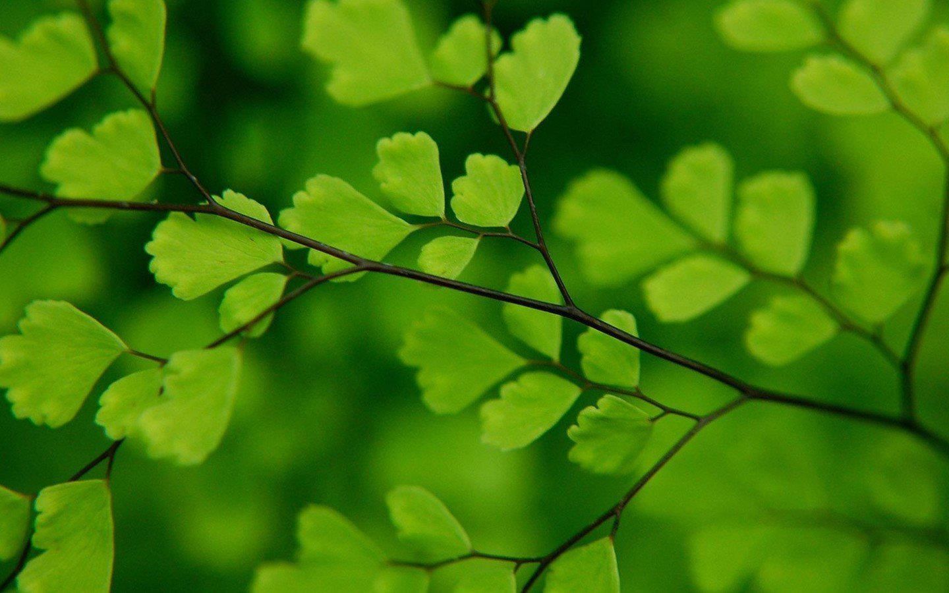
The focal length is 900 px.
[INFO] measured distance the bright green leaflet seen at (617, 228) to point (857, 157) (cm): 4
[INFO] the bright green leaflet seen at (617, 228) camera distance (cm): 9
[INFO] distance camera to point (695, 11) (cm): 12
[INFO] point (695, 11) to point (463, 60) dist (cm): 6
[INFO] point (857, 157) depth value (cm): 12
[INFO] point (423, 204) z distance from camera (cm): 7
